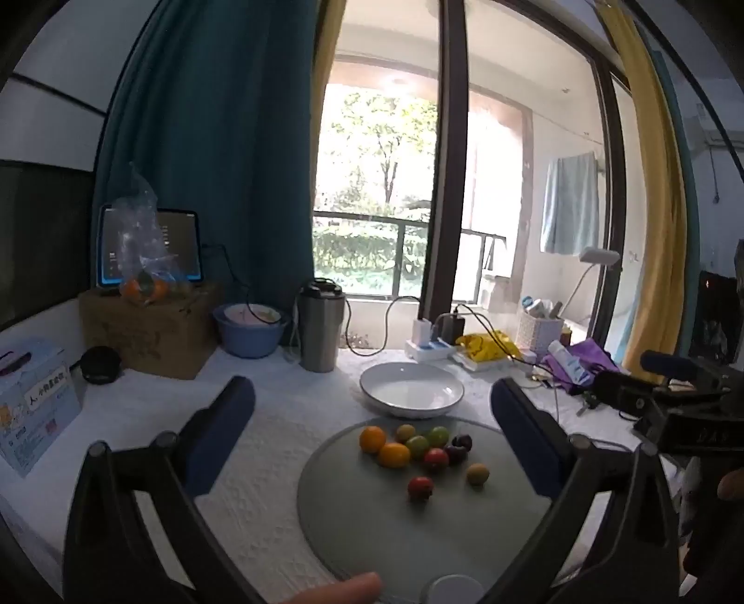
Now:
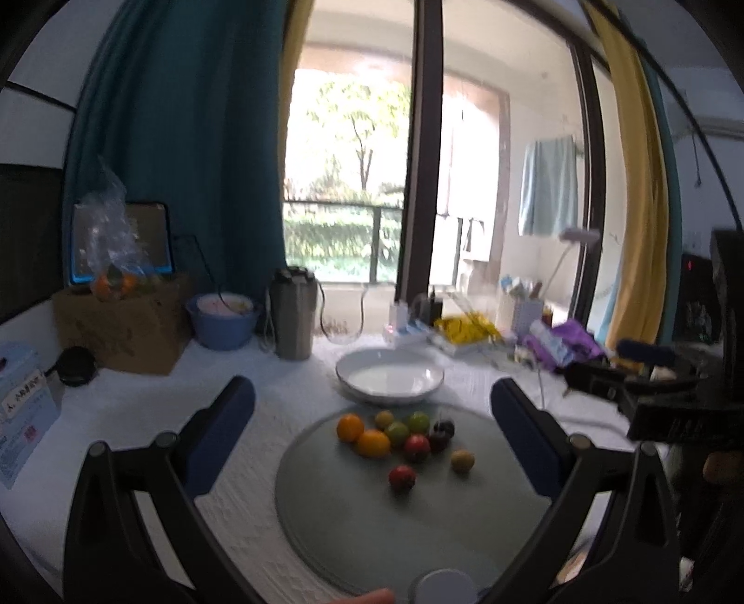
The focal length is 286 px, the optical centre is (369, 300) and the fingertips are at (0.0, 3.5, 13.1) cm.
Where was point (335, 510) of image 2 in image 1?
[353, 516]
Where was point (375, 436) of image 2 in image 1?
[396, 447]
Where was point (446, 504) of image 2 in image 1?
[461, 514]
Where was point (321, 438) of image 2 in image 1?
[344, 448]
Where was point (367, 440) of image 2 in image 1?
[388, 451]
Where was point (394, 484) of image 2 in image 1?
[412, 494]
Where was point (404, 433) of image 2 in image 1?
[424, 446]
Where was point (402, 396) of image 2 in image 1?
[423, 410]
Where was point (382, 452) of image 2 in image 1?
[402, 463]
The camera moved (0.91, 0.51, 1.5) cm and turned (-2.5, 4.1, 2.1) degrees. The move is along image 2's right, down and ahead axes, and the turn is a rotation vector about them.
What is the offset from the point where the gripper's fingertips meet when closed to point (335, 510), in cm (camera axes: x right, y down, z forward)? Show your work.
Same point in image 1: (353, 516)
Lens distortion: too large to triangulate
Estimated depth: about 21.6 cm
Right of the camera: about -3.3 cm
Down from the camera: about 20.0 cm
Offset = (right, down, depth) - fingertips = (-3.3, 20.0, 21.6) - (0.0, 3.5, 13.1) = (-3.3, 16.5, 8.5) cm
Would the fingertips close on that exact spot? no
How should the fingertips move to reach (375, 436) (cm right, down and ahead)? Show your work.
Same point in image 1: (396, 447)
Lens distortion: too large to triangulate
Estimated depth: about 29.6 cm
Right of the camera: about 0.6 cm
Down from the camera: about 15.3 cm
Offset = (right, down, depth) - fingertips = (0.6, 15.3, 29.6) - (0.0, 3.5, 13.1) = (0.6, 11.8, 16.5) cm
Would the fingertips close on that exact spot? no
